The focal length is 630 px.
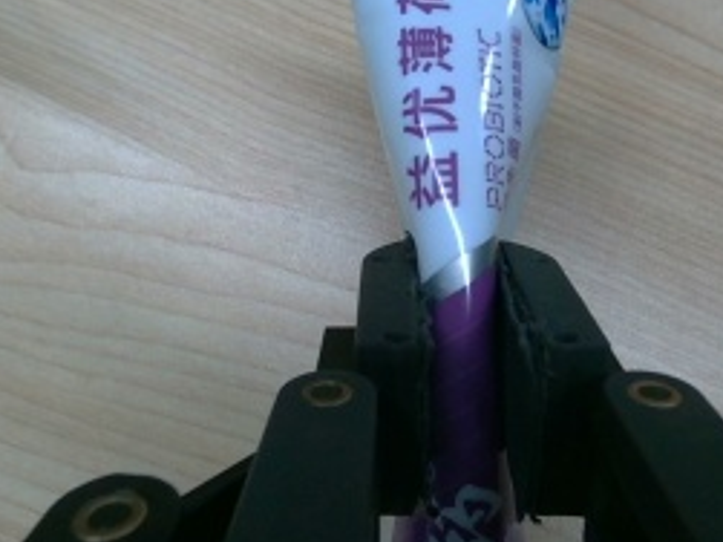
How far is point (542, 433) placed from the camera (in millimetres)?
73

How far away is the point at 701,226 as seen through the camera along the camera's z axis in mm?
146

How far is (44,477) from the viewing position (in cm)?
14.5

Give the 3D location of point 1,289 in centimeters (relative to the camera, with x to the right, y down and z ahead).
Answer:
(-8.5, 0.4, 15.4)

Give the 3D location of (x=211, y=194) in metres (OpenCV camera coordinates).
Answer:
(-0.036, -0.019, 0.156)

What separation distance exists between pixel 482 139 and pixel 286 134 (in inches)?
3.29

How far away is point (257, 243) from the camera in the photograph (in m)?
0.153

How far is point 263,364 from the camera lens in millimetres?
147

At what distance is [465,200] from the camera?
0.279 ft

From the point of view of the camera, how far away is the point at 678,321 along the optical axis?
14.2cm

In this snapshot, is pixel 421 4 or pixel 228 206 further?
pixel 228 206

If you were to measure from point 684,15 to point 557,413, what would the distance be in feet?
0.443

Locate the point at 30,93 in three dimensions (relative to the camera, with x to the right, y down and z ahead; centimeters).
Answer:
(-8.5, -4.6, 16.4)

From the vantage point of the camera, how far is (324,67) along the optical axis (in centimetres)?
16.1

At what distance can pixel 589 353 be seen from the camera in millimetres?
71

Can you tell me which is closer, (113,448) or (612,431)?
(612,431)

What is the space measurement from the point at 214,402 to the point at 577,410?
0.312ft

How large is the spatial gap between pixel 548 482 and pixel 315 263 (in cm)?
8.7

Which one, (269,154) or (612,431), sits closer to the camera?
(612,431)

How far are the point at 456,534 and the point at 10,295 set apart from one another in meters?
0.124

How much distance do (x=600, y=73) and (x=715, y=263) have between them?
56 mm
